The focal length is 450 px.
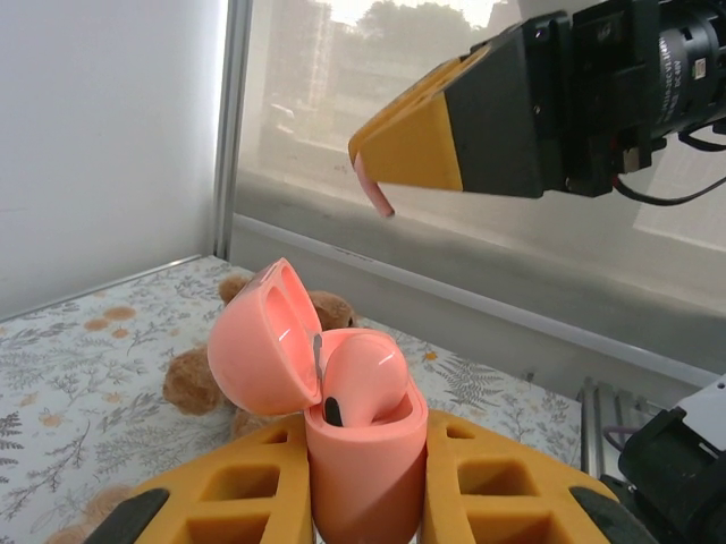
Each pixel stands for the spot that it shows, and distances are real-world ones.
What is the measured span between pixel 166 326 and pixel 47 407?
7.56 inches

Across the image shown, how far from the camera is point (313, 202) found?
0.891 m

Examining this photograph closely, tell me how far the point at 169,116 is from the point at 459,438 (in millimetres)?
815

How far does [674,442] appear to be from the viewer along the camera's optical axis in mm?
354

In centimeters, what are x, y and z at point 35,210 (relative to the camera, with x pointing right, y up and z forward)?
(-45.1, 8.7, 61.8)

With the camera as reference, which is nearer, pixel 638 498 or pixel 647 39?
pixel 647 39

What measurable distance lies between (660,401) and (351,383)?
818mm

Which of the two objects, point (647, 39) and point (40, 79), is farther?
point (40, 79)

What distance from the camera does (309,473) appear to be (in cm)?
7.3

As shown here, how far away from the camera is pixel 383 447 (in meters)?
0.068

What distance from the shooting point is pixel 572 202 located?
2.287 ft

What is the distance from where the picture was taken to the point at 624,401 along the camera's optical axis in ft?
2.205

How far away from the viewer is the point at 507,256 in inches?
29.92

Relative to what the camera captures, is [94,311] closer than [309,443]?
No

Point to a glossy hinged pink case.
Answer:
(342, 397)

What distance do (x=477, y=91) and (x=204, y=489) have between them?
0.472 feet

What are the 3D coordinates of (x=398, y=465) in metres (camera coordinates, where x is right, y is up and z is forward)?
(0.006, -0.030, 0.069)

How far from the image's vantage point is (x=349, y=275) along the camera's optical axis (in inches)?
35.28
